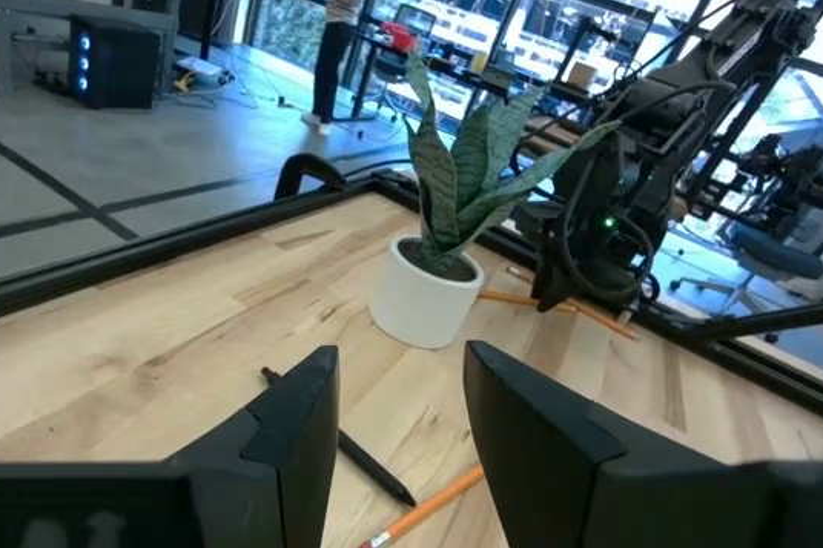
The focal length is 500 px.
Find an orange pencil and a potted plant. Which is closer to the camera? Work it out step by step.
Orange pencil: pixel (412, 519), depth ≈ 30.9 cm
Potted plant: pixel (426, 295), depth ≈ 45.0 cm
Comparison: 30.9 < 45.0
Answer: orange pencil
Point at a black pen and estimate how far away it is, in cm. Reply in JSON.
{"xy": [356, 455], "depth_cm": 33.7}
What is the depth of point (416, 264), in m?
0.473
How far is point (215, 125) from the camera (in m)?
3.725
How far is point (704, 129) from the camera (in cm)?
59.1
